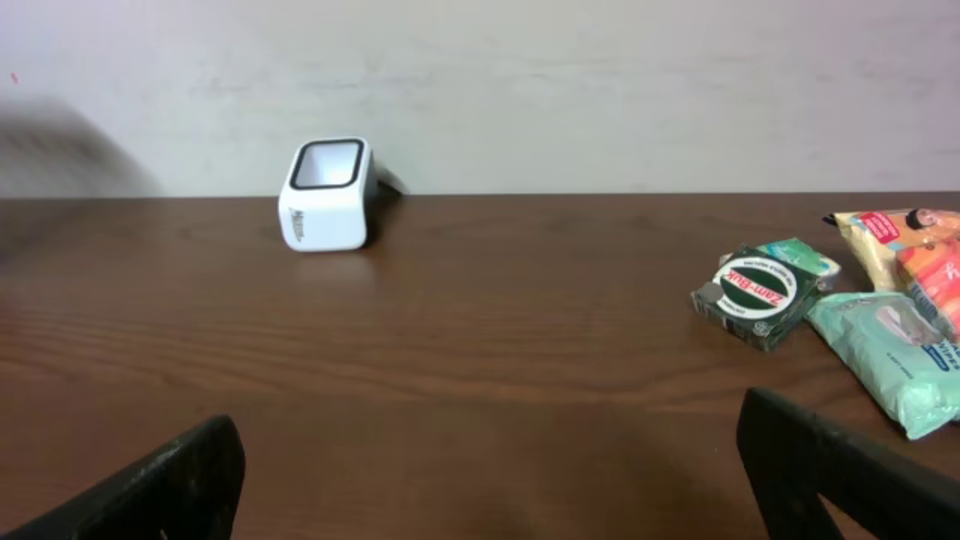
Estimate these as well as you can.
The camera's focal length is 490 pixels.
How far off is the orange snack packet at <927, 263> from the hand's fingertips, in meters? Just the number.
0.397
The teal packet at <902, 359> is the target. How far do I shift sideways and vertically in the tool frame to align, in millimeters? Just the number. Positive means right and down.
[254, 98]
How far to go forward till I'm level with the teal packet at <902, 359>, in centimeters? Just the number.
17.0
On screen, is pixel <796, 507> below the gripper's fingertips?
yes
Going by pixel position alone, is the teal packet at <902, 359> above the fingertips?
yes
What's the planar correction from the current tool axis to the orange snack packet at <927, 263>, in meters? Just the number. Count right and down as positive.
[0.312, 0.065]
